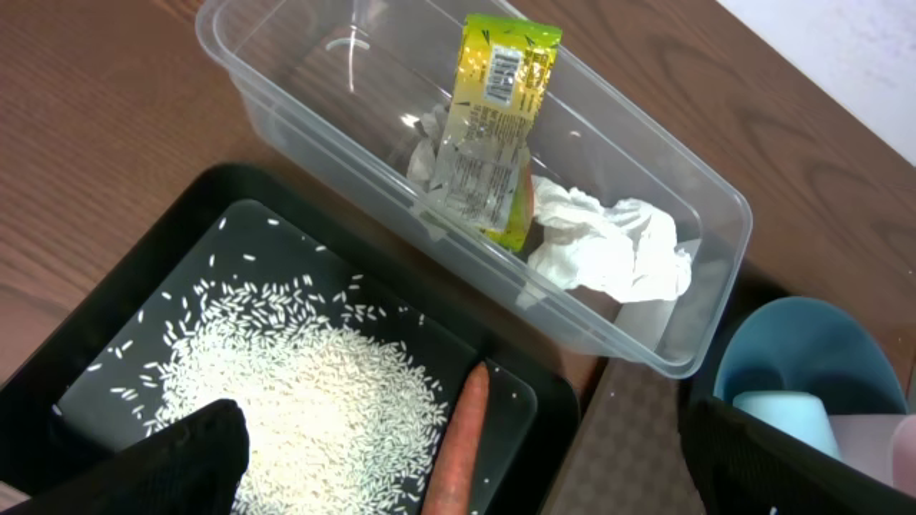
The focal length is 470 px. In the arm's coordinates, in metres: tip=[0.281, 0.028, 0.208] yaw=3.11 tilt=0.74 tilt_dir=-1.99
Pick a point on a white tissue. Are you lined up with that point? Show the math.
White tissue: pixel (606, 252)
Where the gripper would land if lowered straight down: (350, 379)
Error right in the image ≈ 0.153 m
Error up in the image ≈ 0.082 m
Image right, in the arm's axes = (cos(yaw), sin(yaw)) = (cos(3.11), sin(3.11)) = (-1.000, 0.032)
Image up, in the arm's axes = (-sin(yaw), cos(yaw)) = (-0.032, -1.000)
Move = error right × image right + error up × image up = 0.153 × (-1.000, 0.032) + 0.082 × (-0.032, -1.000) = (-0.156, -0.077) m
New position = tip + move = (0.281, 0.028) + (-0.156, -0.077) = (0.125, -0.049) m
Length of the move = √((-0.156)² + (-0.077)²) = 0.174 m
Lined up (within 0.02 m)? 0.174 ≥ 0.02, so no
